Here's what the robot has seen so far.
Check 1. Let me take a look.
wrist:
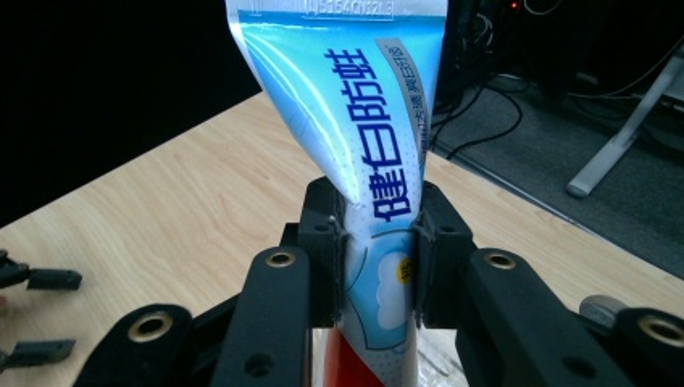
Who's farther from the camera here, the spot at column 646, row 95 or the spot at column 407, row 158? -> the spot at column 646, row 95
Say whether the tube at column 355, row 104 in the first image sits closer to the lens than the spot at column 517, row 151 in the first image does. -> yes
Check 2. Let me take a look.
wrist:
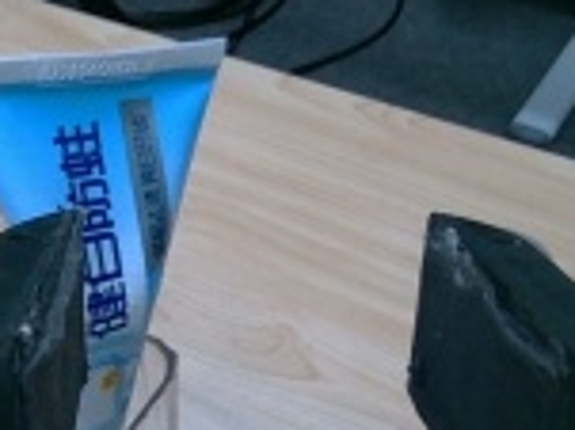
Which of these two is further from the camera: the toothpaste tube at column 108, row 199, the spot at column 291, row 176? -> the spot at column 291, row 176
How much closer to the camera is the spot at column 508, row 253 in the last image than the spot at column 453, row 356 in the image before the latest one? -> 19.5 cm
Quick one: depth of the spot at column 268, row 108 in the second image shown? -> 45.0 cm
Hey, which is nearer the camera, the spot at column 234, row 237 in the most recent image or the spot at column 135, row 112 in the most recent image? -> the spot at column 135, row 112 in the most recent image
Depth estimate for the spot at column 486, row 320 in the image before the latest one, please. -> 6.3 cm
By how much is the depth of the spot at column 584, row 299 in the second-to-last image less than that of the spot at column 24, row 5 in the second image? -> 20.5 cm
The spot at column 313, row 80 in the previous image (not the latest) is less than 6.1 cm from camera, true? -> no
